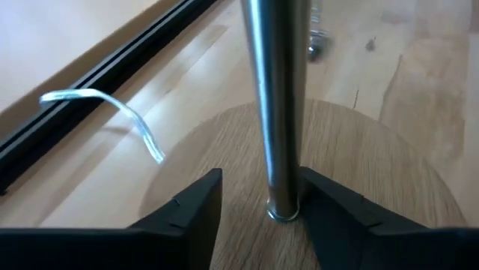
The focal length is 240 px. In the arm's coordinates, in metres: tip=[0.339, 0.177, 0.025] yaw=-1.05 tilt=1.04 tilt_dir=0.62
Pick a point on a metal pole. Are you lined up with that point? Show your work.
Metal pole: pixel (273, 105)
Spot straight below the gripper: (264, 185)
Offset right in the picture ≈ 0.007 m
Offset up in the picture ≈ -0.010 m (measured parallel to the ground, though from here the point appears above the landing spot)
Picture right, in the arm's axes = (cos(yaw), sin(yaw)) = (cos(-1.05), sin(-1.05)) = (0.498, -0.867)
Picture up, in the arm's axes = (-sin(yaw), cos(yaw)) = (0.867, 0.498)
Move = offset right * picture right + offset up * picture up = 0.007 * (0.498, -0.867) + (-0.010) * (0.867, 0.498) = (-0.005, -0.011) m
Target = tip + move = (0.339, 0.177) + (-0.005, -0.011) = (0.334, 0.166) m
Length of the move = sqrt((-0.005)^2 + (-0.011)^2) = 0.012 m
Lined up (within 0.02 m)? 0.012 < 0.02, so yes
